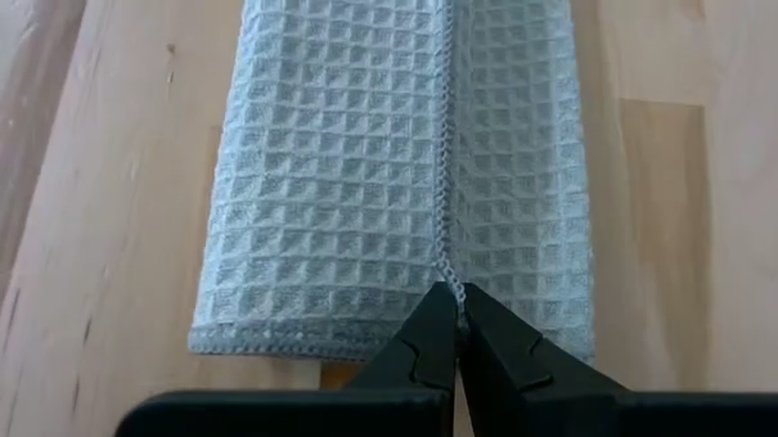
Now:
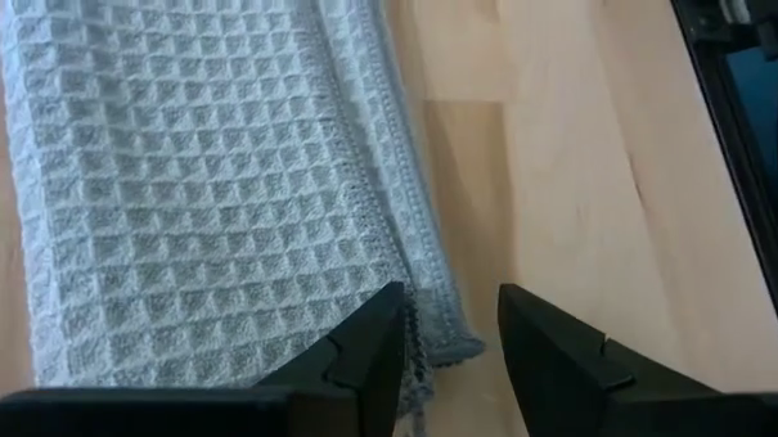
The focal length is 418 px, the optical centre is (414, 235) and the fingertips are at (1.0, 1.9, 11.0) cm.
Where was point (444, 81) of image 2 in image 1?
[641, 81]
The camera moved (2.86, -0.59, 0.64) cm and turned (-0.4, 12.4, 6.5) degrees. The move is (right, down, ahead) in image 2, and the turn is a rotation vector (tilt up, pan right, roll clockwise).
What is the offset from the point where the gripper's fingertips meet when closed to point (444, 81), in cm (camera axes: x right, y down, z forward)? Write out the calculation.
Same point in image 1: (641, 81)
Lens distortion: small
Without the rotation = (641, 81) rotated by (0.4, -12.4, -6.5) degrees = (518, 72)
Parallax in x = 518 - 444 = 74 px
Pixels from centre = 518 - 414 = 104 px
Depth = (focal length · move right - pixels from centre · move ahead) / parallax = (418 · 2.86 - 104 · 0.64) / 74 = (1195.48 - 66.56) / 74 = 1128.92 / 74 = 15.3 cm
Right of the camera = (x - centre x) · depth / focal length = (444 - 414) · 15.3 / 418 = 1.1 cm
Down from the camera = (y - centre y) · depth / focal length = (81 - 235) · 15.3 / 418 = -5.6 cm
From the fingertips = (right, down, depth) - fingertips = (1.1, -5.6, 15.3) - (1.0, 1.9, 11.0) = (0.1, -7.5, 4.3) cm
Would the fingertips close on that exact spot? no
